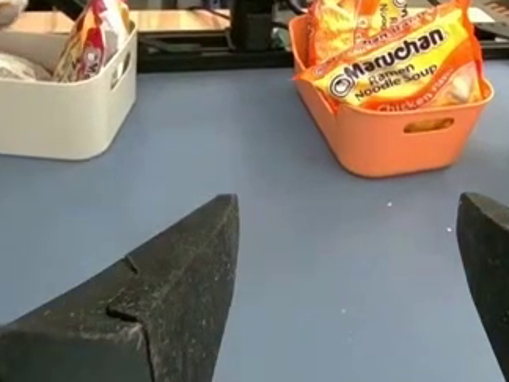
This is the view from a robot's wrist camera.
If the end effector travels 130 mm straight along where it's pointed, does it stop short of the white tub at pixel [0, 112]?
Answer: yes
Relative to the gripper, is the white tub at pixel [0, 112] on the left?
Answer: yes
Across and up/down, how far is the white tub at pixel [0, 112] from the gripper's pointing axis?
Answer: 259 mm to the left / 72 mm down
